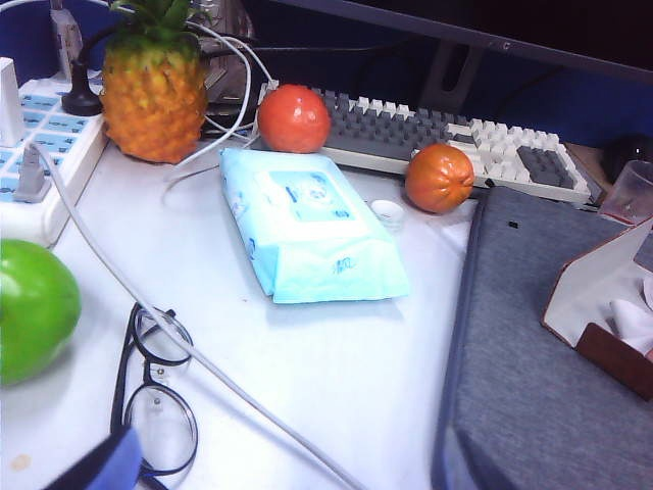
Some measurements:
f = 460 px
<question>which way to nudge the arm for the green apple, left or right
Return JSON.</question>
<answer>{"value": "left"}</answer>
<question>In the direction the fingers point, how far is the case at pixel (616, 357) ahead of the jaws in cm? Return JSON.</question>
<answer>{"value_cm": 19.4}</answer>
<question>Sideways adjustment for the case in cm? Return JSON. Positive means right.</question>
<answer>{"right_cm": 21.2}</answer>
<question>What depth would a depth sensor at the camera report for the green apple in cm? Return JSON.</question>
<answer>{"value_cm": 24.1}</answer>
